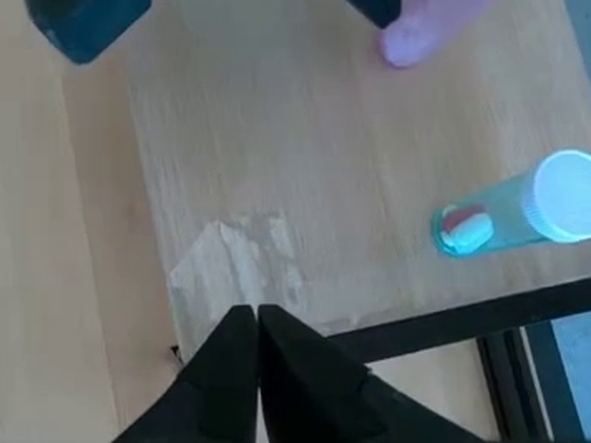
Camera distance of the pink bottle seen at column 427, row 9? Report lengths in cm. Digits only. 20.8
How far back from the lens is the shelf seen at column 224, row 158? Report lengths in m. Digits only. 0.211
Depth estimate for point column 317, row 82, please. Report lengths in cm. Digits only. 22.7
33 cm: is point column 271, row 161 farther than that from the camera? no
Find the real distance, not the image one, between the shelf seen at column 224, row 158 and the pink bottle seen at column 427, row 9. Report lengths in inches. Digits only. 3.6
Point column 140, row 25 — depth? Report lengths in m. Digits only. 0.212
